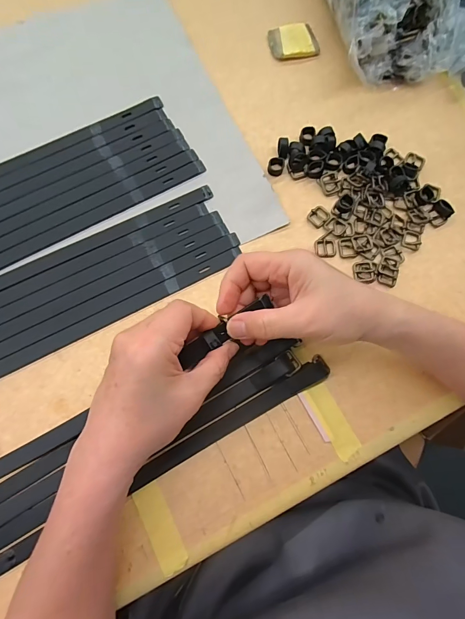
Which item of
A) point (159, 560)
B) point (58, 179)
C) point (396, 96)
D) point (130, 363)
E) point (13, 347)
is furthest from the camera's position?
point (396, 96)

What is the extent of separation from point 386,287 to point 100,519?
0.323m

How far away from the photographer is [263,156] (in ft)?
1.268

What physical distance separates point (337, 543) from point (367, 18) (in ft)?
1.758

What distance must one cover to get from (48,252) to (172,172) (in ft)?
0.516

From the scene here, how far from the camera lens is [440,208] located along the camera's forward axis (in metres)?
0.374

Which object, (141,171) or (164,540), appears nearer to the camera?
(164,540)

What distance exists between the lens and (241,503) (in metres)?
0.298

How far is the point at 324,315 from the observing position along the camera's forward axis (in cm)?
25.1

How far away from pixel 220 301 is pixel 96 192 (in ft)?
0.683

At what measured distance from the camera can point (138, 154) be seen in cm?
38.1

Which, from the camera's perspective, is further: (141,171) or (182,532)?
(141,171)

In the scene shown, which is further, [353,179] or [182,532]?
[353,179]

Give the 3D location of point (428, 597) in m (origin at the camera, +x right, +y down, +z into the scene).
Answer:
(0.117, 0.172, 0.204)

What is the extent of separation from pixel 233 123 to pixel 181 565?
1.464 feet

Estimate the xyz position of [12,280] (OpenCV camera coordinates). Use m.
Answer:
(-0.222, -0.030, 0.345)

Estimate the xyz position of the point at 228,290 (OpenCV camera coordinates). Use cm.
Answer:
(-0.3, -1.5, 27.1)

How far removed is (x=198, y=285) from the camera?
1.149 ft

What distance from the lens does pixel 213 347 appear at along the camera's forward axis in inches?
10.63

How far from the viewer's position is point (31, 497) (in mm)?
297

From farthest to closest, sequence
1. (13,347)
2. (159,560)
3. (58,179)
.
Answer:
(58,179) > (13,347) > (159,560)

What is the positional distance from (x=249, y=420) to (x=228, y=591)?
19.2cm

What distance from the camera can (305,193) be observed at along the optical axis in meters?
0.382
